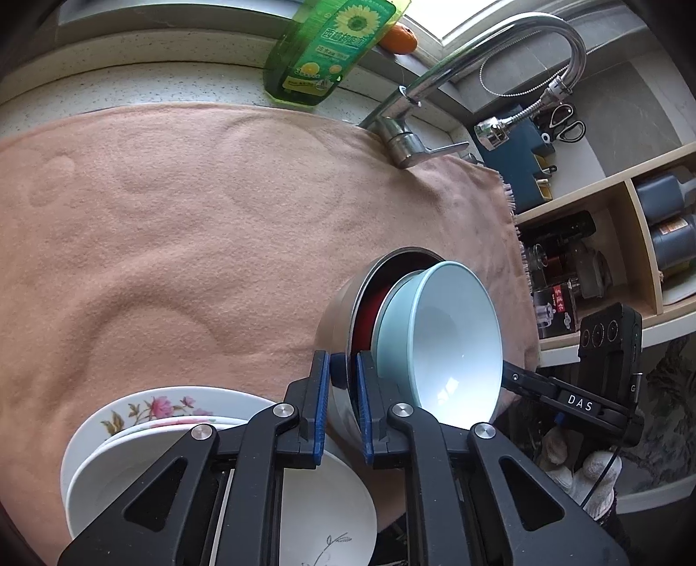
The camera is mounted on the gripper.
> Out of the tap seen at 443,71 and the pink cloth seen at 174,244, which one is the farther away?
The tap is the farther one.
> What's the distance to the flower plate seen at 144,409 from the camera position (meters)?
It's about 0.096 meters away.
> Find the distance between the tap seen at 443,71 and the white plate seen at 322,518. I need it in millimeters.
About 410 millimeters apart.
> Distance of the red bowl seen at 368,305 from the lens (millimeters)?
I'd say 139 millimeters.
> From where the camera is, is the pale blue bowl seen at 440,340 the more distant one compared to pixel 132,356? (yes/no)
yes
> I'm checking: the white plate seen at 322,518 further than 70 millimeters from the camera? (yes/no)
yes
